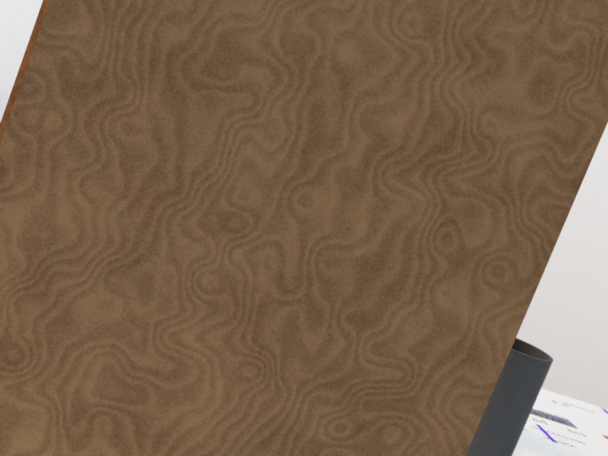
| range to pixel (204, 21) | 21.5 in |
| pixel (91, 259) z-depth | 22.1 in |
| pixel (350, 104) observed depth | 22.1 in |
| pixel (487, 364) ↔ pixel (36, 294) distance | 8.6 in |
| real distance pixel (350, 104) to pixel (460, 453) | 7.2 in |
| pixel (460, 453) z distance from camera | 23.8 in |
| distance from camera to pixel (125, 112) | 21.7 in |
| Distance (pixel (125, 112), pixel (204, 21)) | 2.1 in |
